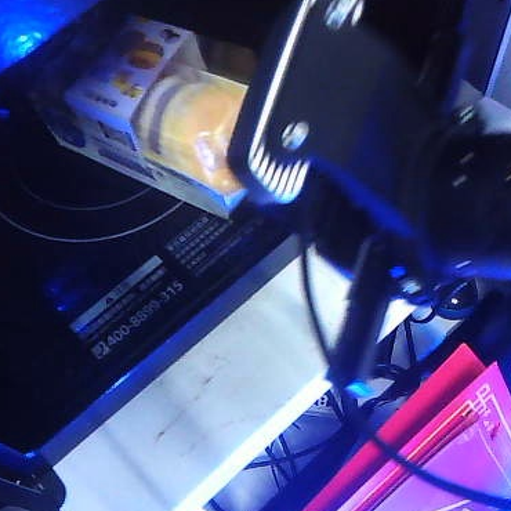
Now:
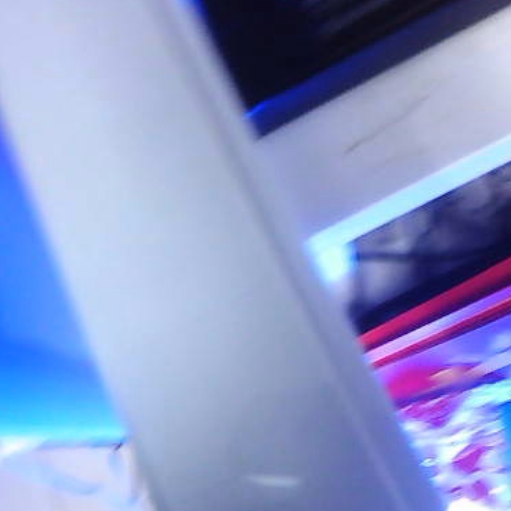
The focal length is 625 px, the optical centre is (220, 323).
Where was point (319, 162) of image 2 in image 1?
[133, 457]
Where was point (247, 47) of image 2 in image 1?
[26, 385]
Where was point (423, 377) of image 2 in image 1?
out of view
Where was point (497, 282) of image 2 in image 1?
[348, 486]
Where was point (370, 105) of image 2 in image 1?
[167, 391]
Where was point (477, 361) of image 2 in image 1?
out of view
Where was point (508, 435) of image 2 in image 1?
out of view
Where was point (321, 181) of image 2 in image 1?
[139, 477]
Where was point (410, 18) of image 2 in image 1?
[173, 327]
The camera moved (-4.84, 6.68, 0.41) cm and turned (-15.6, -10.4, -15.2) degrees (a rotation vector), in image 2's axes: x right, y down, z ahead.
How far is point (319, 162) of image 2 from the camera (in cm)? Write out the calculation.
Same point in image 1: (133, 457)
Lens distortion: small
With the camera's turn undone = (133, 457) rotated by (15.6, 10.4, 15.2) degrees = (238, 274)
Parallax in y = 274 - 162 = 112 px
Pixels from centre = 274 - 323 = -49 px
Depth = (focal length × move down - pixels from centre × move ahead) / parallax = (625 × 6.68 - (-49) × 0.41) / 112 = (4175 - (-20.09)) / 112 = 4195.09 / 112 = 37.5 cm
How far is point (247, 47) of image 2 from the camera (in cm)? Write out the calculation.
Same point in image 1: (26, 385)
Lens distortion: small
With the camera's turn undone = (26, 385) rotated by (15.6, 10.4, 15.2) degrees = (155, 178)
Parallax in y = 178 - 47 = 131 px
Pixels from centre = 178 - 323 = -145 px
Depth = (focal length × move down - pixels from centre × move ahead) / parallax = (625 × 6.68 - (-145) × 0.41) / 131 = (4175 - (-59.45)) / 131 = 4234.45 / 131 = 32.3 cm
